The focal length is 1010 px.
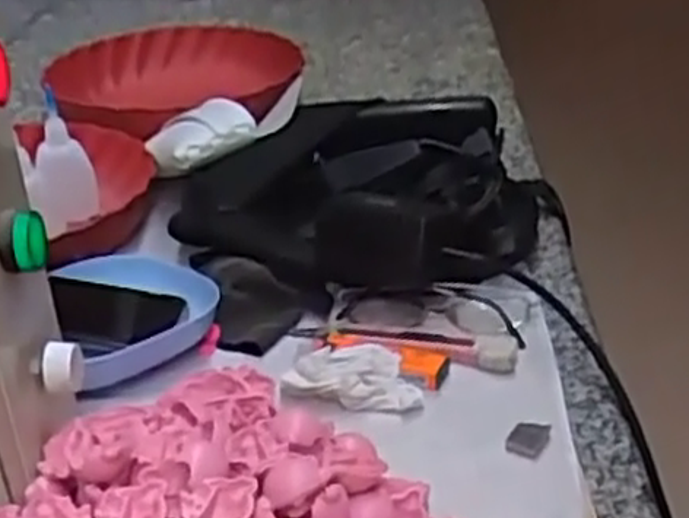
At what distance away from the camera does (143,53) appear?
1.068 meters

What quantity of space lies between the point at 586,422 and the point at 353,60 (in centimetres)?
68.3

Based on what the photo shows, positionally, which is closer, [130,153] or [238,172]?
[238,172]

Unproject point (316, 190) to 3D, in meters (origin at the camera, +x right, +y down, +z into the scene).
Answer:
(-0.021, -0.049, 0.737)

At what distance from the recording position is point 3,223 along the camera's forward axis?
17.68 inches

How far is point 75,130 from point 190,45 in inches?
10.02

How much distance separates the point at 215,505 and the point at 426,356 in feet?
0.732

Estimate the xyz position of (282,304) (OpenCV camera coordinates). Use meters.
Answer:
(-0.040, 0.030, 0.655)

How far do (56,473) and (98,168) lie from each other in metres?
0.409

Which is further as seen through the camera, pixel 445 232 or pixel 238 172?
pixel 238 172

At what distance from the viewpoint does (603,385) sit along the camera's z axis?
581 mm

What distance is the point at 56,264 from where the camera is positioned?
66.6cm

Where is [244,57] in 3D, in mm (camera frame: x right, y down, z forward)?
(-101, -203, 1040)

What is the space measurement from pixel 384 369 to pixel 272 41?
564 millimetres

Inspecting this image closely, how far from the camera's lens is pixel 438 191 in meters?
0.736

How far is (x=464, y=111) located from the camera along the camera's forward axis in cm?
76.1

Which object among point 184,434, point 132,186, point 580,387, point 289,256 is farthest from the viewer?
point 132,186

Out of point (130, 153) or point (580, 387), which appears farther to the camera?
point (130, 153)

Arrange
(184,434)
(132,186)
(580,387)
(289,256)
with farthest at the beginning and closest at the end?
(132,186), (289,256), (580,387), (184,434)

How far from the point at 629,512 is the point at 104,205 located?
496mm

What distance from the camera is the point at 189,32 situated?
1069 millimetres

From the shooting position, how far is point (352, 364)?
1.909 feet

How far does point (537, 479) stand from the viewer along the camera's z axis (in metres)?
0.507
